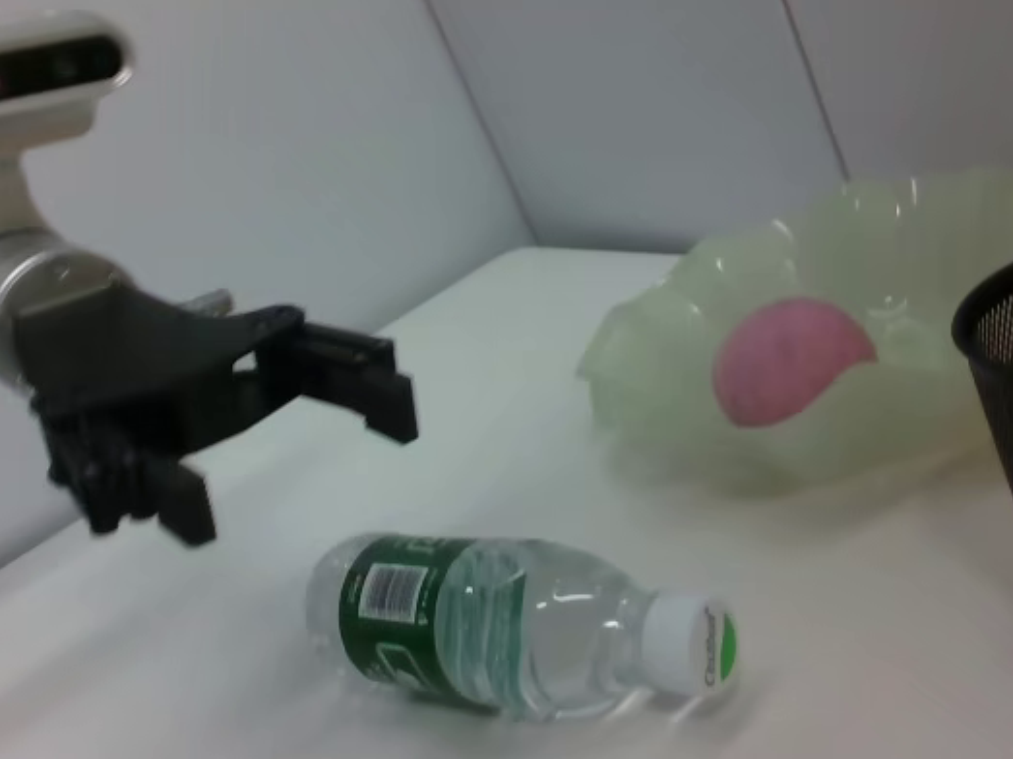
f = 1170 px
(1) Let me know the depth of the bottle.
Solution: ~40 cm
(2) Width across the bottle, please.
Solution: ~6 cm
